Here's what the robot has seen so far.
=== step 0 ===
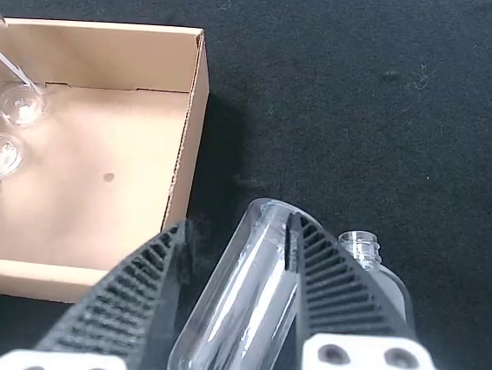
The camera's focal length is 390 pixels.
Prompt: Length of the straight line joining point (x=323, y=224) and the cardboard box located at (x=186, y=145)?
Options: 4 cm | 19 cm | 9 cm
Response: 9 cm

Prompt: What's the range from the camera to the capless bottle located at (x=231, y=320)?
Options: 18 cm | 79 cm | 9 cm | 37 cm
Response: 18 cm

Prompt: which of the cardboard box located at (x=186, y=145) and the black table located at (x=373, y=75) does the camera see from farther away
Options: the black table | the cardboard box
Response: the black table

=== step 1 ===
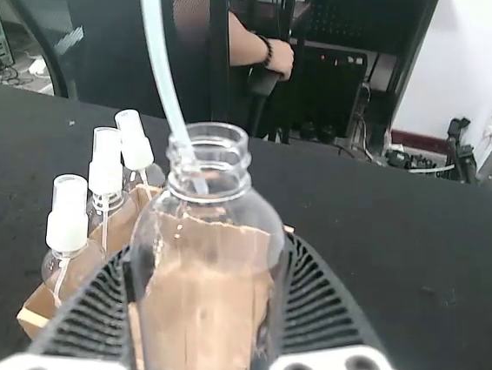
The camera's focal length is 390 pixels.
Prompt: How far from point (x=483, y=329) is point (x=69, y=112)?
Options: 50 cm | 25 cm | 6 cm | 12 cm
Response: 50 cm

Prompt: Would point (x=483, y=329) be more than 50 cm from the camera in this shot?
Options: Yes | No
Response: No

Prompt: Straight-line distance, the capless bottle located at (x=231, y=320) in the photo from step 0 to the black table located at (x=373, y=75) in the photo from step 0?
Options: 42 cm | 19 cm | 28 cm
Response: 19 cm

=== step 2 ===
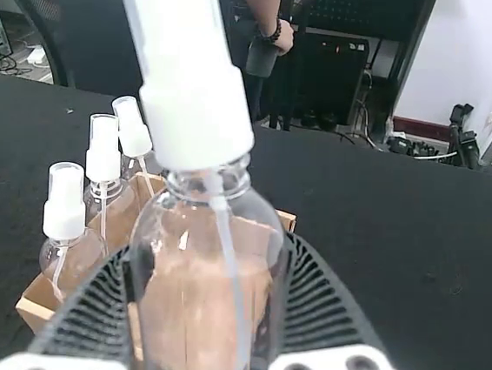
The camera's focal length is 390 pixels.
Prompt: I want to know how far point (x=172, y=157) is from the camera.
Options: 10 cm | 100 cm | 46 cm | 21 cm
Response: 10 cm

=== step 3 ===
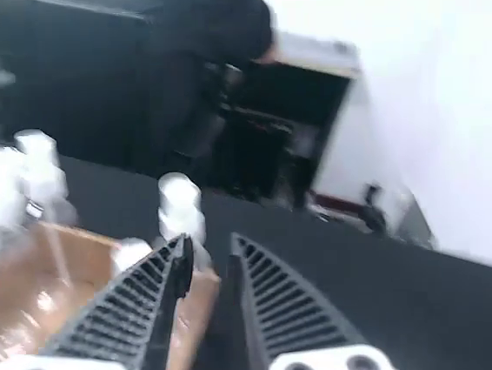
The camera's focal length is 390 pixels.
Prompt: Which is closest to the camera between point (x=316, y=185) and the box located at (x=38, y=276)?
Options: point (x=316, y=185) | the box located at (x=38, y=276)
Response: the box located at (x=38, y=276)

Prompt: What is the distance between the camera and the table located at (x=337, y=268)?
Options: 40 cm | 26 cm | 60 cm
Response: 40 cm

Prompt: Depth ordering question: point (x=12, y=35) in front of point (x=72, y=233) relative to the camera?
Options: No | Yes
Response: No

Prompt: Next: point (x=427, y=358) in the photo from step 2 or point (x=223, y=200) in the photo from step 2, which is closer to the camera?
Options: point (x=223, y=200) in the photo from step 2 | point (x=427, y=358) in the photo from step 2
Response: point (x=223, y=200) in the photo from step 2

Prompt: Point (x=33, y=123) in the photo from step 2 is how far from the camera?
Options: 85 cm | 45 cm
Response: 45 cm

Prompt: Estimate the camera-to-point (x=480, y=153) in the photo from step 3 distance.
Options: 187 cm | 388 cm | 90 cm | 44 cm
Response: 90 cm

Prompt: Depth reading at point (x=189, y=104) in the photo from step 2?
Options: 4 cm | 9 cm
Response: 9 cm

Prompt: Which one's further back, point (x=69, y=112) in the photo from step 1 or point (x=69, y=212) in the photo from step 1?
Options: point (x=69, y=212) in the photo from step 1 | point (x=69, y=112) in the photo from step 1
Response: point (x=69, y=112) in the photo from step 1

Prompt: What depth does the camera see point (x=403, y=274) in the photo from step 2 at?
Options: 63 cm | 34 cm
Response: 34 cm

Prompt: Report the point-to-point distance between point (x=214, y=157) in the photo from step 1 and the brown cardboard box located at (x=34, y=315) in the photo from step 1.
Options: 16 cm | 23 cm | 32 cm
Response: 23 cm

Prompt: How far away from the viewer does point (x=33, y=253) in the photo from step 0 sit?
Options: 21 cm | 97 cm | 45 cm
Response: 21 cm

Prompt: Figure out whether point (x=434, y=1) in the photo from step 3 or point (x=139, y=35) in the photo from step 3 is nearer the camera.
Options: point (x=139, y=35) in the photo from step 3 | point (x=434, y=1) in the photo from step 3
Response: point (x=139, y=35) in the photo from step 3

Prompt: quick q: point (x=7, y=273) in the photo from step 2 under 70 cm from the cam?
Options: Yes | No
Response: Yes

